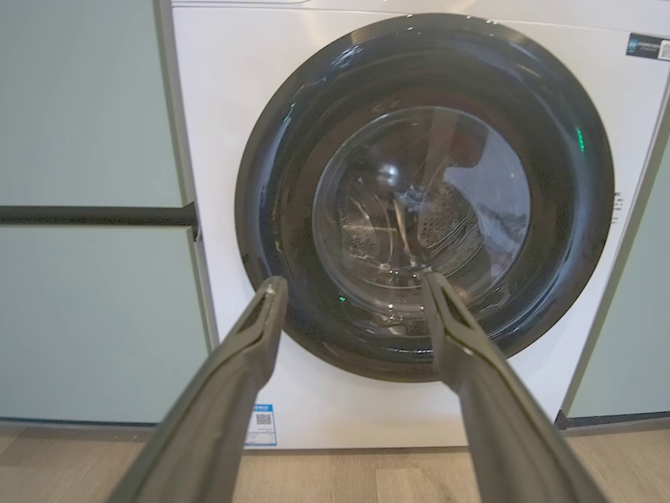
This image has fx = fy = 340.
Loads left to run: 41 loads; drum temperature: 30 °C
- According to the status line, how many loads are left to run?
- 41 loads
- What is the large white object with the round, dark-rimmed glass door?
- It is a front-loading washing machine.
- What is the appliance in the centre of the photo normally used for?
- Washing clothes
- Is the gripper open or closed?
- Open
- Estimate the distance from the camera to the spot at pixel x=317, y=455. Report lengths in metres. Roughly is fine. Tell me briefly.
- About 0.65 meters from the camera.
